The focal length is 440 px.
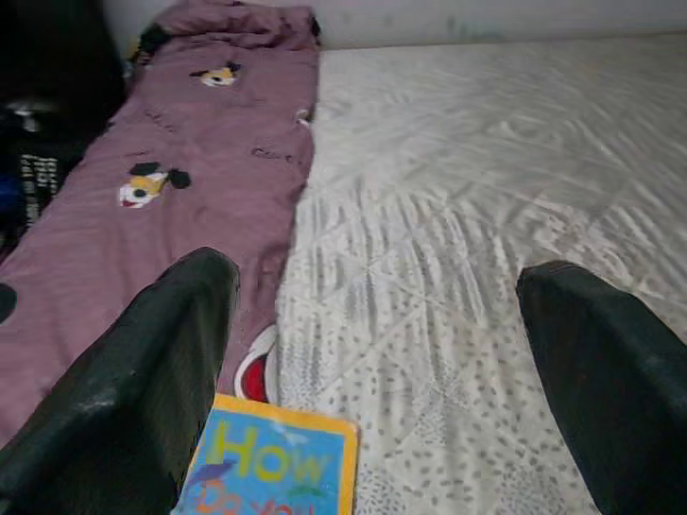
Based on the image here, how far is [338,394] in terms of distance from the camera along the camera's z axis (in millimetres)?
482

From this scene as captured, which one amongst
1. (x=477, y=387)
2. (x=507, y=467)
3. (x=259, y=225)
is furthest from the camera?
(x=259, y=225)

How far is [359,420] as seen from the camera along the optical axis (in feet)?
1.510

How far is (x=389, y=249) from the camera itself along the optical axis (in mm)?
649

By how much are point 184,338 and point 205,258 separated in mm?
25

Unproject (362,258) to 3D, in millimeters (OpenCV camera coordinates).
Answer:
(26, 7, 638)

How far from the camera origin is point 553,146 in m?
0.851

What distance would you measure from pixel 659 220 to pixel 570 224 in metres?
0.138

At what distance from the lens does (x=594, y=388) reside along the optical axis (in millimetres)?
74

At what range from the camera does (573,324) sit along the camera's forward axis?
80 mm

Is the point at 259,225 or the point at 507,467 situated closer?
the point at 507,467

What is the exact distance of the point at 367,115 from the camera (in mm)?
973

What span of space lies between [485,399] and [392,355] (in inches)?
4.41

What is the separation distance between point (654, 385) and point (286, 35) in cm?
129.1

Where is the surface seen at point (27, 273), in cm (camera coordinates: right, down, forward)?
(-44.5, 2.7, 61.4)

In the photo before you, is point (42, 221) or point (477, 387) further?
point (42, 221)

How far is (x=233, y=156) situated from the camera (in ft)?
2.659

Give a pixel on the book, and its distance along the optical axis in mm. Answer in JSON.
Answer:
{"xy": [269, 460], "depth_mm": 411}
